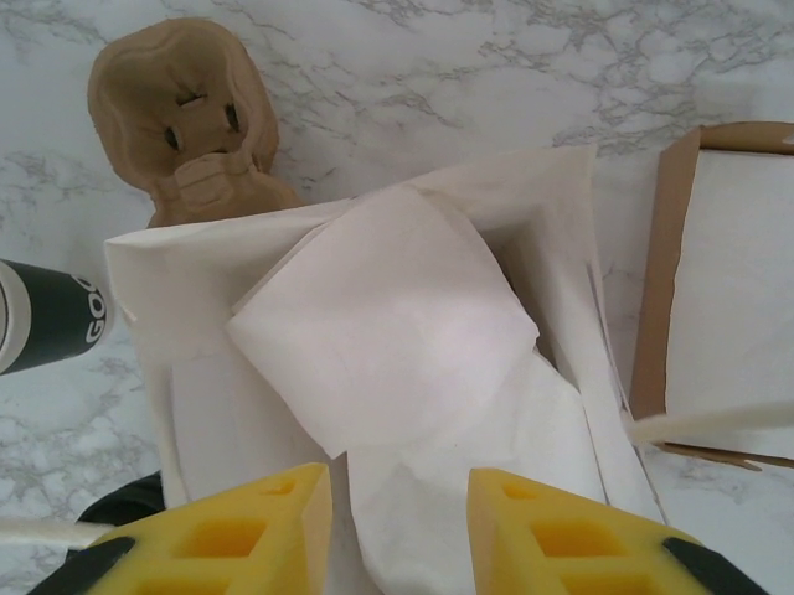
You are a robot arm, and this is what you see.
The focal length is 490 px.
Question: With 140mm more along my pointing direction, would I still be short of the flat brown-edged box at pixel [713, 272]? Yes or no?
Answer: Yes.

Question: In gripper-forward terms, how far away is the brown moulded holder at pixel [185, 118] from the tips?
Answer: 302mm.

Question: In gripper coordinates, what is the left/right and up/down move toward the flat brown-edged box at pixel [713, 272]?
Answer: Right by 221mm / down by 52mm.

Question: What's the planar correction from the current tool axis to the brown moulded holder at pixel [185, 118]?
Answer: Left by 156mm / up by 46mm.

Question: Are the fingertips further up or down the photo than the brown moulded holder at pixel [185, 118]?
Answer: Down.

